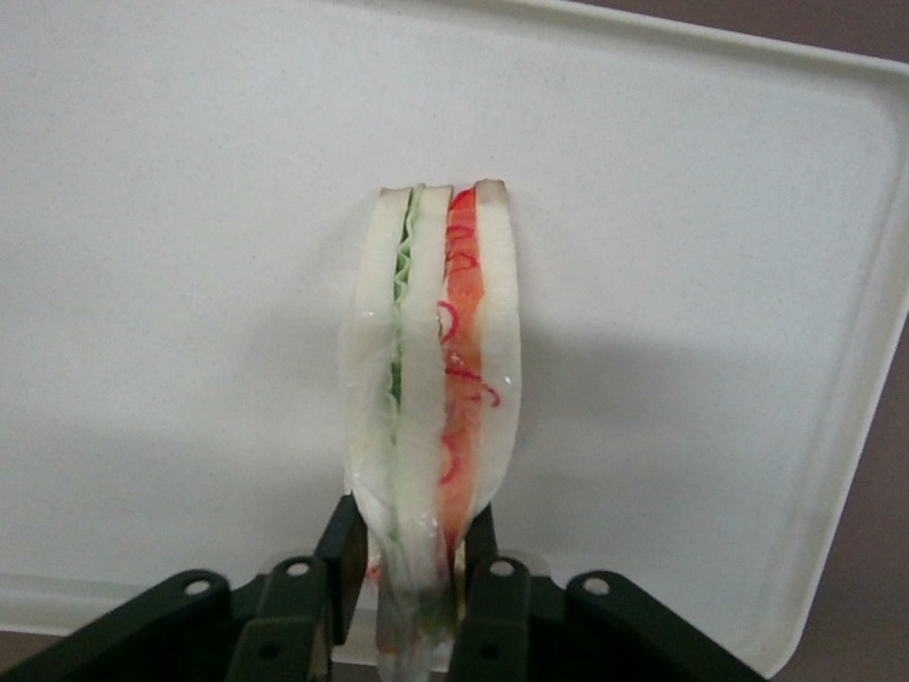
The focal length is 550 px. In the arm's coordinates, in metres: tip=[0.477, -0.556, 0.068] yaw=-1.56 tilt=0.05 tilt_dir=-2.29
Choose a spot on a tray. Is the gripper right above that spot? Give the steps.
Tray: pixel (708, 181)
Going straight down, the gripper lands at: (417, 524)
Error right in the image ≈ 0.109 m
Error up in the image ≈ 0.104 m
Image right, in the arm's axes = (cos(yaw), sin(yaw)) = (cos(-1.56), sin(-1.56)) = (0.011, -1.000)
Image up, in the arm's axes = (-sin(yaw), cos(yaw)) = (1.000, 0.011)
Move = error right · image right + error up · image up = 0.109 · (0.011, -1.000) + 0.104 · (1.000, 0.011) = (0.105, -0.108) m
Goal = tip + move = (0.477, -0.556) + (0.105, -0.108) = (0.582, -0.664) m
Distance to move = √(0.105² + (-0.108)²) = 0.151 m
Lined up (within 0.02 m)? 0.151 ≥ 0.02, so no
